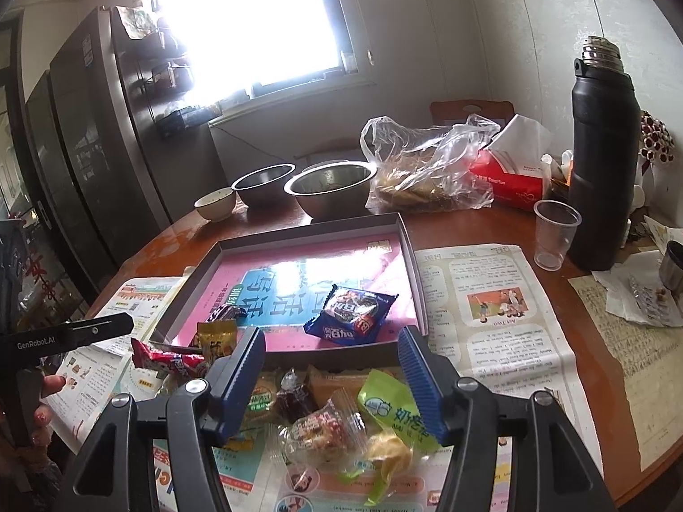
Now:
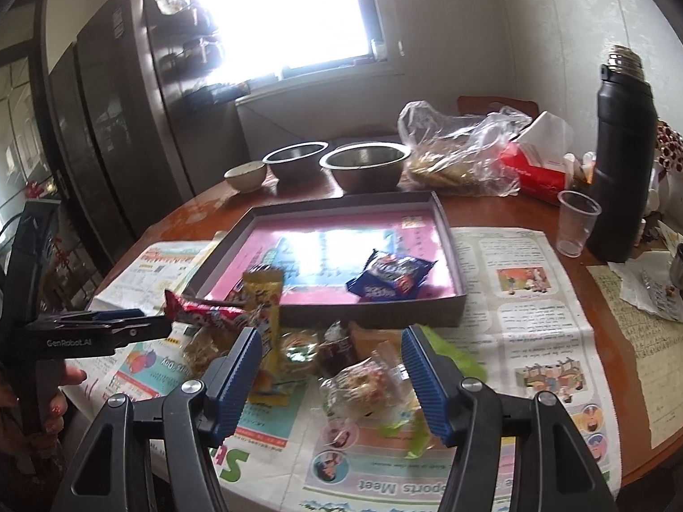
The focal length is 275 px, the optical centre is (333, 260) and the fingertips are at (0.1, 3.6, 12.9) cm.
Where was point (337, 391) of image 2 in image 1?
[292, 442]
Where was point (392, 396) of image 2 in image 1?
[348, 447]
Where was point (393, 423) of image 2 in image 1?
[350, 472]
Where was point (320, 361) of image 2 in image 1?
[278, 409]
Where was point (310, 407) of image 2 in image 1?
[270, 455]
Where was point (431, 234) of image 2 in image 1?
[397, 260]
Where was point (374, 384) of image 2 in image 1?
[328, 435]
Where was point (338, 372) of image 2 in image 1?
[294, 422]
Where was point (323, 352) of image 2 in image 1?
[280, 401]
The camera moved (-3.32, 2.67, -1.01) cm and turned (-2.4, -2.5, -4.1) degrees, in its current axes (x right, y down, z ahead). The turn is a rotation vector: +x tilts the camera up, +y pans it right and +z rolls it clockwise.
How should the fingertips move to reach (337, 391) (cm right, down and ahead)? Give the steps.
Same point in image 1: (292, 442)
Lens distortion: too large to triangulate
Depth: about 18.1 cm
Right of the camera: about 0.2 cm
Down from the camera: about 9.4 cm
Offset = (right, down, depth) - fingertips = (0.2, 9.4, 18.1) - (0.1, 3.6, 12.9) = (0.1, 5.8, 5.2) cm
Is that point where the fingertips would close? no
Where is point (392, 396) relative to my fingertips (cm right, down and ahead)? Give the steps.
Same point in image 1: (348, 447)
Lens distortion: too large to triangulate
Depth: about 17.4 cm
Right of the camera: about 4.2 cm
Down from the camera: about 9.6 cm
Offset = (right, down, depth) - fingertips = (4.2, 9.6, 17.4) - (0.1, 3.6, 12.9) = (4.1, 6.0, 4.5) cm
Is that point where the fingertips would close? no
